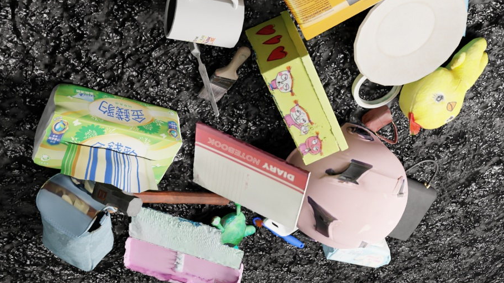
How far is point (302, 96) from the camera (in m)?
0.75
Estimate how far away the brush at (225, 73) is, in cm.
77.3
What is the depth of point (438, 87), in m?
0.86
